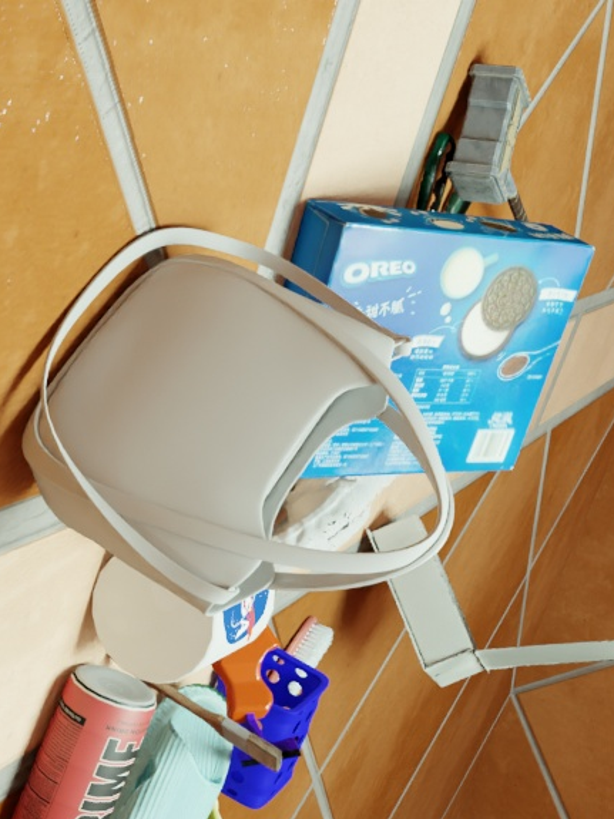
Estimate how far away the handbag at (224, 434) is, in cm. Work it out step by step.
Opposite edges: (20, 445), (436, 448)
Physical size parallel to the image plane ≈ 22.1 cm
Size in the image = sqrt((436 - 20)^2 + (448 - 445)^2) = 416 px
Focal length ≈ 1310 px
Depth = focal length * physical size / size in the image = 1310 * 22.1 / 416 = 69.6 cm
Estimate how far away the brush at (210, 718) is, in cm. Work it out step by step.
Opposite edges: (146, 682), (281, 765)
Physical size parallel to the image plane ≈ 11.0 cm
Size in the image = sqrt((281 - 146)^2 + (765 - 682)^2) = 158 px
Depth = focal length * physical size / size in the image = 1310 * 11.0 / 158 = 91.2 cm
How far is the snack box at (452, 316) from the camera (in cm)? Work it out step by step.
Opposite edges: (290, 260), (591, 260)
Physical size parallel to the image plane ≈ 22.4 cm
Size in the image = 591 - 290 = 301 px
Depth = focal length * physical size / size in the image = 1310 * 22.4 / 301 = 97.5 cm
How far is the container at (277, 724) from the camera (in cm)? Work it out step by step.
Opposite edges: (299, 659), (242, 805)
Physical size parallel to the image plane ≈ 14.2 cm
Size in the image = sqrt((299 - 242)^2 + (805 - 659)^2) = 157 px
Depth = focal length * physical size / size in the image = 1310 * 14.2 / 157 = 118.5 cm
